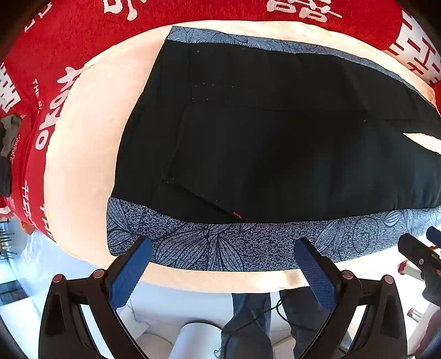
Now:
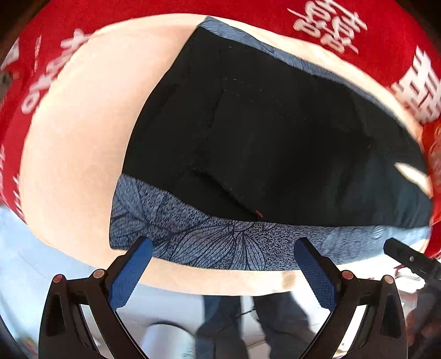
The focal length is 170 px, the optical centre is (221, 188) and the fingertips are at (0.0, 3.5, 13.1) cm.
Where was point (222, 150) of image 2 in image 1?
[192, 158]
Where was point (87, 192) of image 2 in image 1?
[98, 212]
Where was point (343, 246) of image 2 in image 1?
[345, 240]
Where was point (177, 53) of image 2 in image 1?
[149, 72]
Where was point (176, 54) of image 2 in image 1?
[148, 74]
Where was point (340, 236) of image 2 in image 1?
[340, 229]
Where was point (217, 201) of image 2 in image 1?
[197, 206]
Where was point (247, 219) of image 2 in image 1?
[225, 221]
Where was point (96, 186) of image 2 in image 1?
[103, 205]
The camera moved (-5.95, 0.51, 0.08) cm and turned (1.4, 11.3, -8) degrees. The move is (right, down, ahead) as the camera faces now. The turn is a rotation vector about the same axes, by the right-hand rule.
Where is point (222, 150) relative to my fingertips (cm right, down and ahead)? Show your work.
Same point in image 1: (192, 158)
Lens distortion: small
With the camera's turn undone = (192, 158) rotated by (-1.4, -11.3, 8) degrees = (161, 154)
Shift in x = 161 − 222 = -61 px
Pixels from centre = 161 − 221 = -60 px
Depth = (focal length × move right − pixels from centre × move ahead) ÷ shift = (170 × (-5.95) − (-60) × 0.08) ÷ (-61) = (-1011.5 − (-4.8)) ÷ (-61) = -1006.7 ÷ (-61) = 16.5 cm
Right of the camera = (x − centre x) × depth ÷ focal length = (222 − 221) × 16.5 ÷ 170 = 0.1 cm
Down from the camera = (y − centre y) × depth ÷ focal length = (150 − 188) × 16.5 ÷ 170 = -3.7 cm
From the fingertips = (right, down, depth) − fingertips = (0.1, -3.7, 16.5) − (0.0, 3.5, 13.1) = (0.1, -7.2, 3.4) cm
Between the fingers? no
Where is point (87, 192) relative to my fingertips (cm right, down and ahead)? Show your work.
Same point in image 1: (98, 212)
Lens distortion: too large to triangulate
Depth ≈ 16.1 cm
Right of the camera ≈ -16.4 cm
Down from the camera ≈ 0.5 cm
From the fingertips = (right, down, depth) − fingertips = (-16.4, 0.5, 16.1) − (0.0, 3.5, 13.1) = (-16.4, -3.0, 3.0) cm
Between the fingers? no
